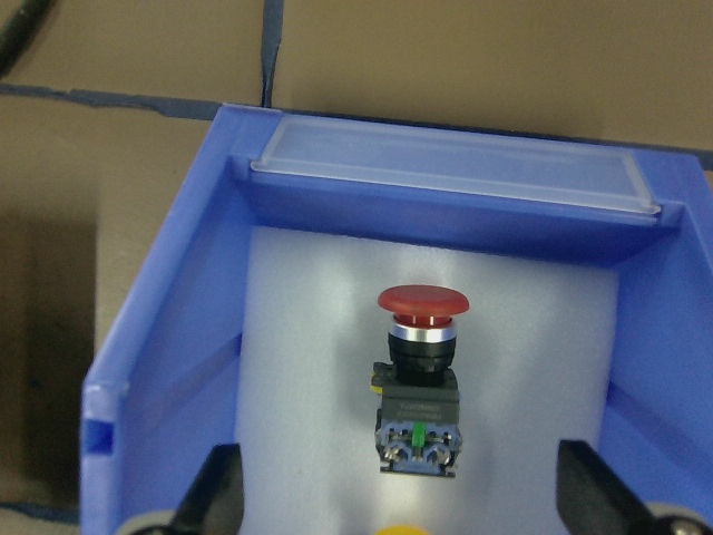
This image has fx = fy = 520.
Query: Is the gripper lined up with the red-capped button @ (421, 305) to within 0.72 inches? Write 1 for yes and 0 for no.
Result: 0
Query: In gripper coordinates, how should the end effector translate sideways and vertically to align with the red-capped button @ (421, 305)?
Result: 0.5 inches right, then 1.5 inches up
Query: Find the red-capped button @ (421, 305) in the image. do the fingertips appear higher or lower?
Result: lower
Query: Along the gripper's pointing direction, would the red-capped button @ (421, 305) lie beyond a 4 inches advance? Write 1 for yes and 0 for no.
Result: 0
